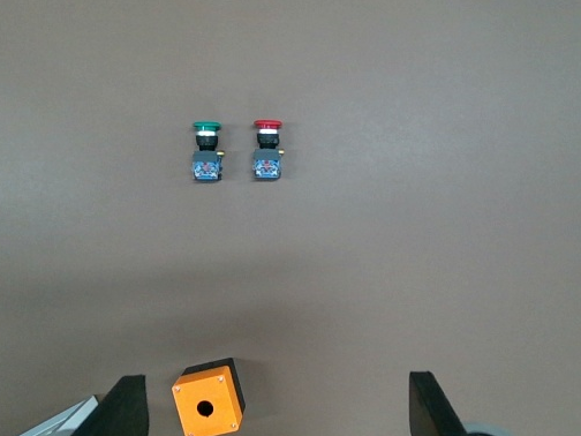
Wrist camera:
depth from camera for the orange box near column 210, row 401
About 58.7 cm.
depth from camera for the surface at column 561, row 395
About 61.9 cm.
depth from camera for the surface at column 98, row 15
About 62.1 cm.
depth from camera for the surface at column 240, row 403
About 62.6 cm.
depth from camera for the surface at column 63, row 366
About 65.9 cm.
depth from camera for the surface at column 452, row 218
About 61.2 cm.
